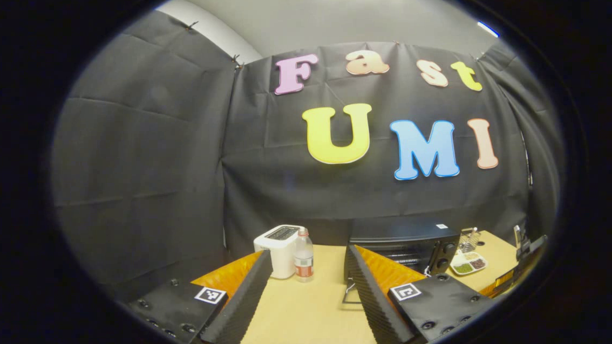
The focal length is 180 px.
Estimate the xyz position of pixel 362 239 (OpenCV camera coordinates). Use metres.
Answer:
(0.157, 0.213, 0.428)

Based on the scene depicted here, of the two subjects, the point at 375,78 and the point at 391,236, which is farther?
the point at 375,78

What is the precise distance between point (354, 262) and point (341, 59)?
4.009 feet

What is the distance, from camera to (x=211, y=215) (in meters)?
0.77

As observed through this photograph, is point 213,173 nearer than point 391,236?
No

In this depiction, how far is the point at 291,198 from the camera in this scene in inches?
33.21

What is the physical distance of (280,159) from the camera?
0.87 m

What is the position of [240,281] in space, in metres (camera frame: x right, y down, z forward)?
(-0.042, 0.080, 0.084)

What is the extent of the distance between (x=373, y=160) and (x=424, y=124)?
36.0cm

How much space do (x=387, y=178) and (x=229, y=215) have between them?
35.06 inches

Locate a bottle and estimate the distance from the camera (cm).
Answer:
(303,255), 47.1 cm

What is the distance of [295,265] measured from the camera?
18.92 inches

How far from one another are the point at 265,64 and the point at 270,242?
1362mm

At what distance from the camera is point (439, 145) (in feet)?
2.15

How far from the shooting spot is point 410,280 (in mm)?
70

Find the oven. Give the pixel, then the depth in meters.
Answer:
(404,242), 0.374 meters

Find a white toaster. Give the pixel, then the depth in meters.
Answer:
(279, 249), 0.481 meters

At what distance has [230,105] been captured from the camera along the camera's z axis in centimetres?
101.6

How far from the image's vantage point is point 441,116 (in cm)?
66.0

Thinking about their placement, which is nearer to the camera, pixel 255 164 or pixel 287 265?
pixel 287 265
